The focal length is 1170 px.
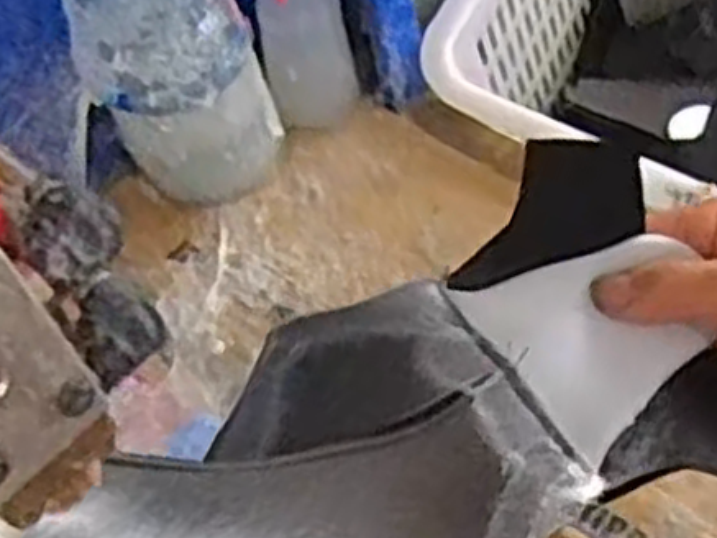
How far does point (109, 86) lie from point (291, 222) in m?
0.119

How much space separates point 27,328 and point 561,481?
0.199m

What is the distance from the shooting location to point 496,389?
41.3cm

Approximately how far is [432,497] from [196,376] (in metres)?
0.242

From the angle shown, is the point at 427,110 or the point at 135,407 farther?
the point at 427,110

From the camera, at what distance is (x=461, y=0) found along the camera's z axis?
0.718m

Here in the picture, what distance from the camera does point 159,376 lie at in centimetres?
61.0

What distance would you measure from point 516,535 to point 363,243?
0.912 feet

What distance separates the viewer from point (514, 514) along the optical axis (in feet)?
1.271

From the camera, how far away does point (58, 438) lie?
28.2cm

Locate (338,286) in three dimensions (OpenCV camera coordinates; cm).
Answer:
(-0.9, 0.9, 62.5)

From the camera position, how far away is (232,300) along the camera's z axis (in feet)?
2.066

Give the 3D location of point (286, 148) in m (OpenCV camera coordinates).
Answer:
(-0.040, -0.070, 0.686)

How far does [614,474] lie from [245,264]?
29.9 cm

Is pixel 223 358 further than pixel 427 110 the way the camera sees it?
No

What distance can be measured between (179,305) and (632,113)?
35.9 cm

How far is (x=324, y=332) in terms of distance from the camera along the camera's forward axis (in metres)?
0.454

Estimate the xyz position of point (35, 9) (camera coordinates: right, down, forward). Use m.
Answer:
(-0.162, -0.133, 0.626)

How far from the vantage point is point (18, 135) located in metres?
0.649

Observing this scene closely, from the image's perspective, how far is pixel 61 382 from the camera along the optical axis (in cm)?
27.3
